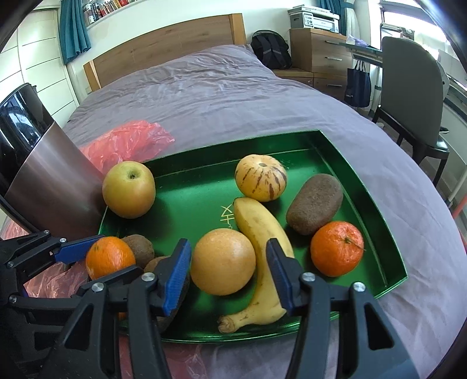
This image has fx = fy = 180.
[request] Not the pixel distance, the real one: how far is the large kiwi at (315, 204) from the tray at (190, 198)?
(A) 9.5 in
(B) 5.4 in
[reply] B
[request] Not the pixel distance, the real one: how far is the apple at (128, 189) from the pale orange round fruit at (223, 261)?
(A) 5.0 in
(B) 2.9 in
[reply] A
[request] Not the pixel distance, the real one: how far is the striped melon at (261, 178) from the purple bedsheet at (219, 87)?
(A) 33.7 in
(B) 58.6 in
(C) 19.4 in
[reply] C
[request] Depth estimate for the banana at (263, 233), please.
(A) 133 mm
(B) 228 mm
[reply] A
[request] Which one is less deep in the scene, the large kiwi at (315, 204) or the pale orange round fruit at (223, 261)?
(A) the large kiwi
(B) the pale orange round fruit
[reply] B
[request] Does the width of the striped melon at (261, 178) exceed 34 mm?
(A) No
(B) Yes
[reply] B
